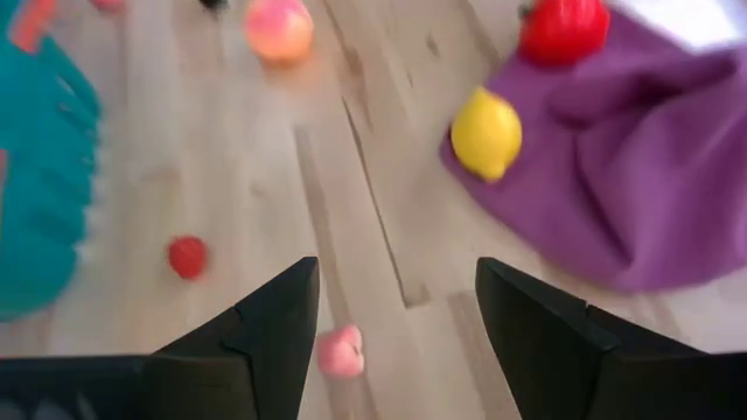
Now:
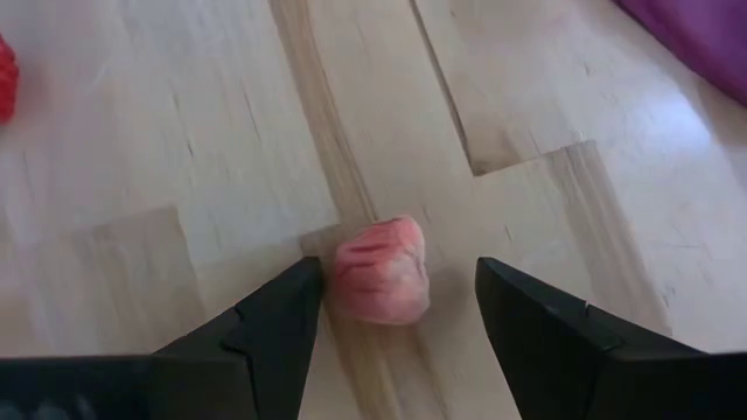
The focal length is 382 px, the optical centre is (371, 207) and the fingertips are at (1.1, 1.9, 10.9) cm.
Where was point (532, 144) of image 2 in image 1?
[439, 290]
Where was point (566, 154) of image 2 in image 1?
[458, 297]
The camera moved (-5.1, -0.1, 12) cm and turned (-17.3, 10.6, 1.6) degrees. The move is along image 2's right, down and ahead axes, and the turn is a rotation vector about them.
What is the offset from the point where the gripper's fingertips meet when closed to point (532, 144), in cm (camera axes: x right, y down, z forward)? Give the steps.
In image 1: (439, 290)
Lens distortion: small
Corrected for the turn = (439, 290) rotated by (17.3, -10.6, -1.6) degrees = (367, 172)
Parallax in x = 367 - 532 = -165 px
Pixels from centre = 367 - 371 = -4 px
Depth = (focal length * move right - pixels from centre * move ahead) / parallax = (382 * (-5.1) - (-4) * 12) / (-165) = (-1948.2 - (-48)) / (-165) = -1900.2 / (-165) = 11.5 cm
Right of the camera = (x - centre x) * depth / focal length = (532 - 371) * 11.5 / 382 = 4.8 cm
Down from the camera = (y - centre y) * depth / focal length = (144 - 207) * 11.5 / 382 = -1.9 cm
From the fingertips = (right, down, depth) - fingertips = (4.8, -1.9, 11.5) - (1.1, 1.9, 10.9) = (3.7, -3.8, 0.6) cm
Between the fingers? no
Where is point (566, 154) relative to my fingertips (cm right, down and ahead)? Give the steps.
In image 1: (458, 297)
Lens distortion: small
Corrected for the turn = (458, 297) rotated by (17.3, -10.6, -1.6) degrees = (385, 178)
Parallax in x = 385 - 566 = -181 px
Pixels from centre = 385 - 371 = 14 px
Depth = (focal length * move right - pixels from centre * move ahead) / parallax = (382 * (-5.1) - 14 * 12) / (-181) = (-1948.2 - 168) / (-181) = -2116.2 / (-181) = 11.7 cm
Right of the camera = (x - centre x) * depth / focal length = (566 - 371) * 11.7 / 382 = 6.0 cm
Down from the camera = (y - centre y) * depth / focal length = (154 - 207) * 11.7 / 382 = -1.6 cm
From the fingertips = (right, down, depth) - fingertips = (6.0, -1.6, 11.7) - (1.1, 1.9, 10.9) = (4.9, -3.5, 0.8) cm
Between the fingers? no
